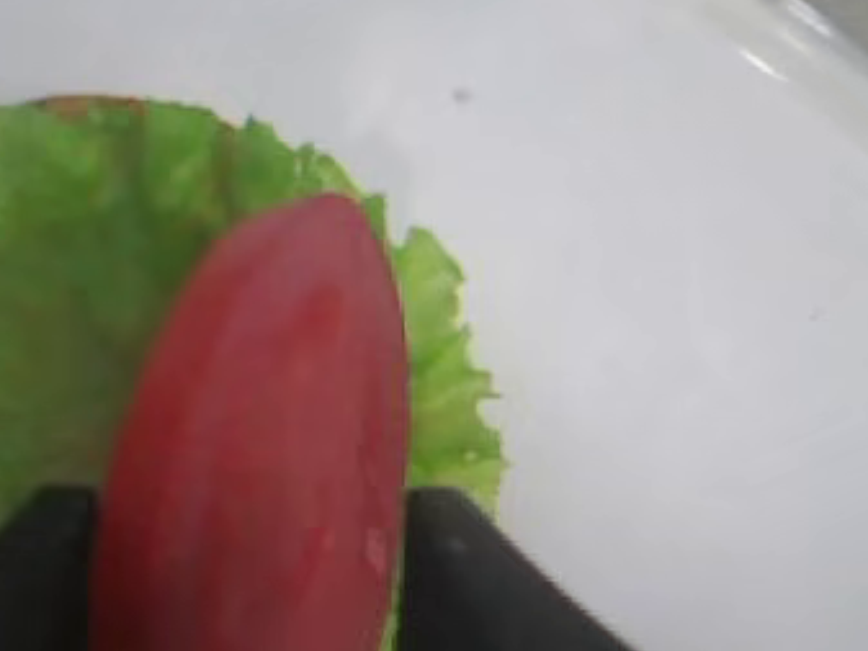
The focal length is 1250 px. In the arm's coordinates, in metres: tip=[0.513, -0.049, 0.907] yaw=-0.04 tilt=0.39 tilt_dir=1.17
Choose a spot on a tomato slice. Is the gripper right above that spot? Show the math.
Tomato slice: at (248, 528)
Going straight down, the gripper lands at: (255, 581)
Error right in the image: about -0.002 m
Error up in the image: about 0.008 m
Image right, in the arm's axes = (cos(yaw), sin(yaw)) = (cos(-0.04), sin(-0.04)) = (0.999, -0.040)
Image up, in the arm's axes = (-sin(yaw), cos(yaw)) = (0.040, 0.999)
Move = error right * image right + error up * image up = -0.002 * (0.999, -0.040) + 0.008 * (0.040, 0.999) = (-0.002, 0.008) m
Goal = tip + move = (0.513, -0.049) + (-0.002, 0.008) = (0.511, -0.041) m
Length of the move = sqrt((-0.002)^2 + 0.008^2) = 0.008 m
Lined up (within 0.02 m)? 0.008 < 0.02, so yes
